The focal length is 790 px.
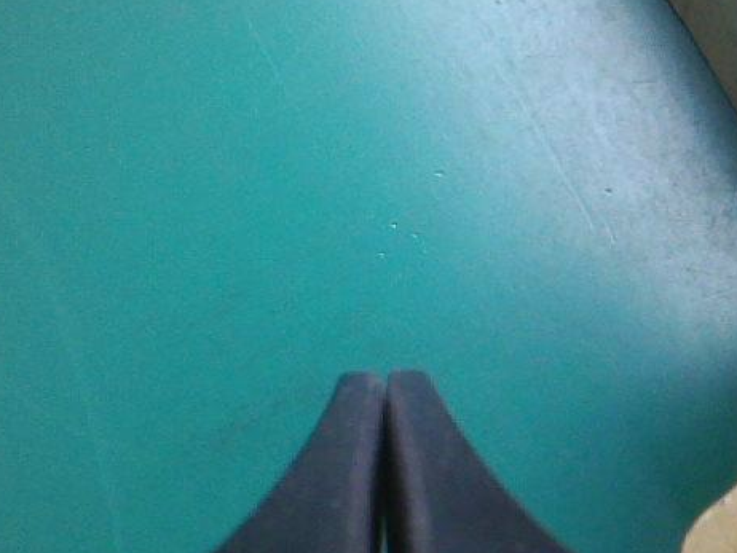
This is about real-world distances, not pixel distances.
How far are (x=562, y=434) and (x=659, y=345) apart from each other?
0.051 meters

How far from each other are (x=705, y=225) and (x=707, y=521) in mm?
108

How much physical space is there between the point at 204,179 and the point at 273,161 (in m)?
0.035

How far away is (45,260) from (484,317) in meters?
0.216

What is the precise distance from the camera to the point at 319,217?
1.127 ft

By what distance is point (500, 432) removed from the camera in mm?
319

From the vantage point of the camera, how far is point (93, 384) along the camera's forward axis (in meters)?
0.379

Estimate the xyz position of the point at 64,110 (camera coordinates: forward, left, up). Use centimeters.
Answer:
(38.6, 14.8, 8.1)

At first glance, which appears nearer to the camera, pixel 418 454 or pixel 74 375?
pixel 418 454

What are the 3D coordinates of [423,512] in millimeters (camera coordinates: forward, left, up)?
(80, -5, -23)

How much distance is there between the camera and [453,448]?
9.3 cm

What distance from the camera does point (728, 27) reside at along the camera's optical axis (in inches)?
10.67

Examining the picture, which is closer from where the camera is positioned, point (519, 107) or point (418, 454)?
point (418, 454)

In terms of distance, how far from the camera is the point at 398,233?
0.332 metres

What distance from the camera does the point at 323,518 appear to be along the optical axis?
0.260ft

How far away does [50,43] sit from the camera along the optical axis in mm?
388

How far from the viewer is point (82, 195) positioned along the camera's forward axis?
382mm

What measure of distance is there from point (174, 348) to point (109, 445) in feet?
0.184

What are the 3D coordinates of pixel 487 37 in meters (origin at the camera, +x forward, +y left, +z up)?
(0.320, -0.049, 0.099)

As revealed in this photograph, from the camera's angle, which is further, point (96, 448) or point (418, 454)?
point (96, 448)

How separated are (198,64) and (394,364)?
165 mm
